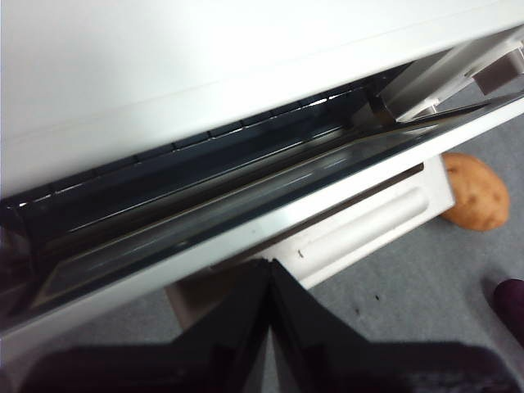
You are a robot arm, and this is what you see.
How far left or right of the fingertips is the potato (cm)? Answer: right: 20 cm
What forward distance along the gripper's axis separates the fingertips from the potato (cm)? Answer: 21 cm
